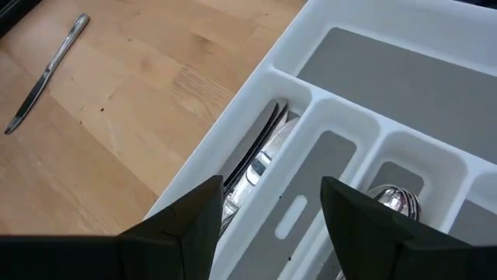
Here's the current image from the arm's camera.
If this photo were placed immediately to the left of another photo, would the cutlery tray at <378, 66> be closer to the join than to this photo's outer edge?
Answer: yes
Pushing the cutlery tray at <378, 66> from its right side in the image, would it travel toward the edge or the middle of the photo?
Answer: the middle
